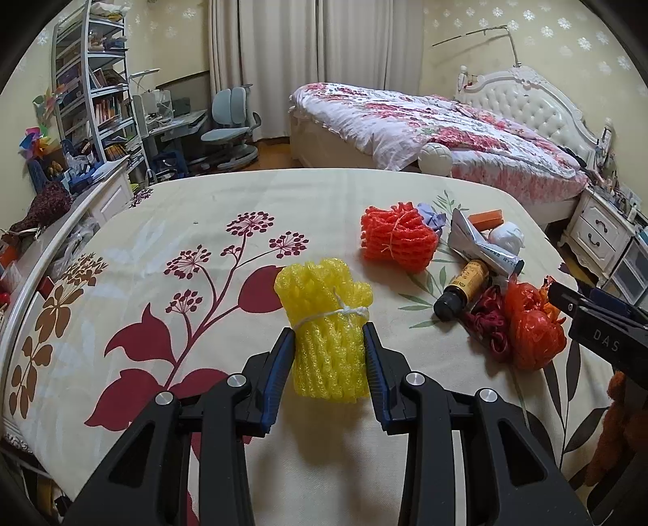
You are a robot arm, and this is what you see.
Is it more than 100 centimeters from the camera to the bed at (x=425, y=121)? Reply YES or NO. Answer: NO
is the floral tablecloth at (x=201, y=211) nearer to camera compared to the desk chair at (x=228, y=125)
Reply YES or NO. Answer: YES
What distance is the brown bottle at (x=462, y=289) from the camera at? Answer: 17.4 centimeters
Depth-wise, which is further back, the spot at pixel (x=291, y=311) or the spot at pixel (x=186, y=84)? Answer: the spot at pixel (x=186, y=84)
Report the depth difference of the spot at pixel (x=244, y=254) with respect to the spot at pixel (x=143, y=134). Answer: -102.8 centimeters
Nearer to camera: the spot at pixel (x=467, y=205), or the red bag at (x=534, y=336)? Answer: the red bag at (x=534, y=336)
